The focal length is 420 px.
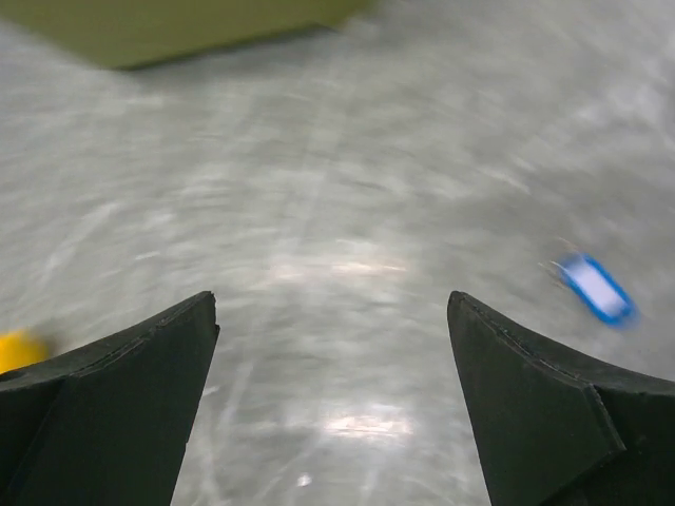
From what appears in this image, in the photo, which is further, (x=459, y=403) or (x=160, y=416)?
(x=459, y=403)

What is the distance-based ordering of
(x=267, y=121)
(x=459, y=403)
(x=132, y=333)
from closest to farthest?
(x=132, y=333) → (x=459, y=403) → (x=267, y=121)

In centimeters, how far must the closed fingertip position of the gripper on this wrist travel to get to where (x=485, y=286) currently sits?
16.5

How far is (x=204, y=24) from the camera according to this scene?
340mm

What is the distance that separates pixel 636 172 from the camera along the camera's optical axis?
25.7 centimetres

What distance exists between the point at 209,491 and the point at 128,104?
0.379m

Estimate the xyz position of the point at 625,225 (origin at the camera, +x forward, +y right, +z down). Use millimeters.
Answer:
(255, 175, -16)

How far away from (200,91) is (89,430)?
1.241ft

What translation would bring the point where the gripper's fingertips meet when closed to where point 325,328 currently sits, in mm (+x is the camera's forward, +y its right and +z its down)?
(169, -10, 41)

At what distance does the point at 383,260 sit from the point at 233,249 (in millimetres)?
134

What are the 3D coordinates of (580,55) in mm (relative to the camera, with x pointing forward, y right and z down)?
(277, 159, -132)

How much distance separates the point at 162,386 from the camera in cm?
10.6

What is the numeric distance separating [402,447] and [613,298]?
0.167 meters

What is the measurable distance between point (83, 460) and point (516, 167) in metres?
0.282

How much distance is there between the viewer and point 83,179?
43.7 centimetres

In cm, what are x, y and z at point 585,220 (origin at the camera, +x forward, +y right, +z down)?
(26.4, 15.4, -1.9)

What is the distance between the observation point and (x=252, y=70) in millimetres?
375

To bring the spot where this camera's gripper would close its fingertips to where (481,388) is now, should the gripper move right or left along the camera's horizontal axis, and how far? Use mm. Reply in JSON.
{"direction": "right", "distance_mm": 43}

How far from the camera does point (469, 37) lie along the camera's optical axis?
306 millimetres

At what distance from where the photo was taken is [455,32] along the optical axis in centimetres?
31.1

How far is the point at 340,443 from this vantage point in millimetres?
302

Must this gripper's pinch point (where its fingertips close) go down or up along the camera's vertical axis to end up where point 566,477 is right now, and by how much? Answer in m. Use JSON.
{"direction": "down", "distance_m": 0.021}

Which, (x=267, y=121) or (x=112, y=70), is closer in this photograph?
(x=267, y=121)

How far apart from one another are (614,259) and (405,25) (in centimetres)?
23.1

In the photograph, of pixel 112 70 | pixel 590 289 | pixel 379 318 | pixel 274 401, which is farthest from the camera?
pixel 112 70

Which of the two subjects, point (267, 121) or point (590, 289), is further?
point (267, 121)

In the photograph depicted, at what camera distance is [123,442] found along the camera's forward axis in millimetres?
89
